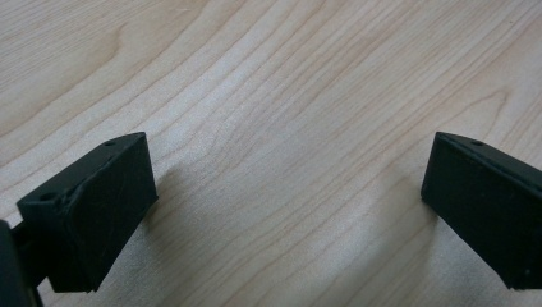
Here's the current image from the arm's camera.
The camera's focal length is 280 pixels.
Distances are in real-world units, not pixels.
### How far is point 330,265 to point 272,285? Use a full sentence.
From point 330,265 to point 272,285 it is 23 mm.

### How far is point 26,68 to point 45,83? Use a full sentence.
From point 26,68 to point 45,83 it is 15 mm.

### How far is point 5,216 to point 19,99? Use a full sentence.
From point 5,216 to point 19,99 it is 56 mm.

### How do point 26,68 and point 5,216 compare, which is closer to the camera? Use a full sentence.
Looking at point 26,68 and point 5,216, the camera sits closer to point 5,216.

